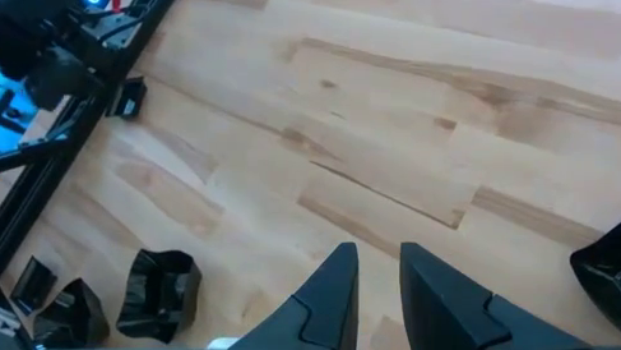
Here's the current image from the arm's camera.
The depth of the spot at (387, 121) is 39.9 cm.
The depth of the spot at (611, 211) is 27.3 cm.
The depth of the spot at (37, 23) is 44.4 cm.
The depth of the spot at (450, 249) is 32.3 cm.
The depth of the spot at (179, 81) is 60.0 cm.
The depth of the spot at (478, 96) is 35.9 cm.
